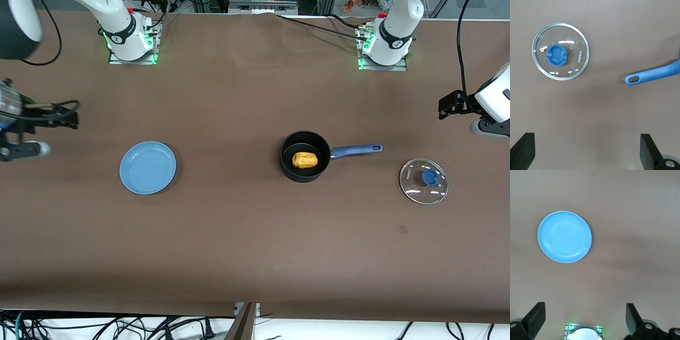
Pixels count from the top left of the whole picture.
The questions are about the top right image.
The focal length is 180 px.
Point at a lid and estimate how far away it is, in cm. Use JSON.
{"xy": [574, 51], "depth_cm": 53.8}
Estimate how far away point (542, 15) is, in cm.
51.7
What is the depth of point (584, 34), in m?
0.527
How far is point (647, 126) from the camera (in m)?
0.594
